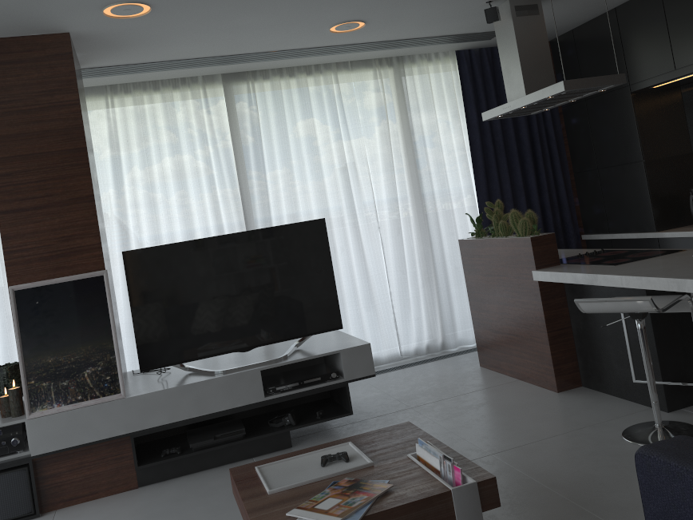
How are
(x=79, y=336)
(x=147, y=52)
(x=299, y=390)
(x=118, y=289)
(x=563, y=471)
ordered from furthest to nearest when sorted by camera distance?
(x=118, y=289)
(x=147, y=52)
(x=299, y=390)
(x=79, y=336)
(x=563, y=471)

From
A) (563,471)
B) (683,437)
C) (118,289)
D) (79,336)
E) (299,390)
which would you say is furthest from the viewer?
(118,289)

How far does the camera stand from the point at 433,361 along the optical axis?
19.2 feet

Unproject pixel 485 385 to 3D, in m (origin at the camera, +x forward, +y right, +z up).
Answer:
(4.87, 0.94, -0.84)

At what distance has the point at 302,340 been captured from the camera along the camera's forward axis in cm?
453

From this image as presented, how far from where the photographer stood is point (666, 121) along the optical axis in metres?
5.50

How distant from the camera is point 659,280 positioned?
10.8ft

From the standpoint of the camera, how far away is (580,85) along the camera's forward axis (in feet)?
13.5

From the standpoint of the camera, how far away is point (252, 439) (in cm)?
413

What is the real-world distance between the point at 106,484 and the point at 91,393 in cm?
50

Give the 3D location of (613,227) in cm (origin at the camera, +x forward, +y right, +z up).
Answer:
(596, 226, 28)

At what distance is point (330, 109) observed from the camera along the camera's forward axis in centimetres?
580

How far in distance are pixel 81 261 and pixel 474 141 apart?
355 cm

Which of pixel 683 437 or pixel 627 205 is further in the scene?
pixel 627 205

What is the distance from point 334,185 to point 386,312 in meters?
1.14

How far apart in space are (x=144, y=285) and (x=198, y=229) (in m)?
1.50

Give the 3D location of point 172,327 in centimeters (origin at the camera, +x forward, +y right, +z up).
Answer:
(419, -102, -39)

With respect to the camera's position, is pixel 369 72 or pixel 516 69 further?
pixel 369 72

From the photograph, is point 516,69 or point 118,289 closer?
point 516,69

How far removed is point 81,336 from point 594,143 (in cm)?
435

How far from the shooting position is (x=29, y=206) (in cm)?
382

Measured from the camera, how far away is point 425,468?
2613 millimetres

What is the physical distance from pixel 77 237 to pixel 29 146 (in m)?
0.56
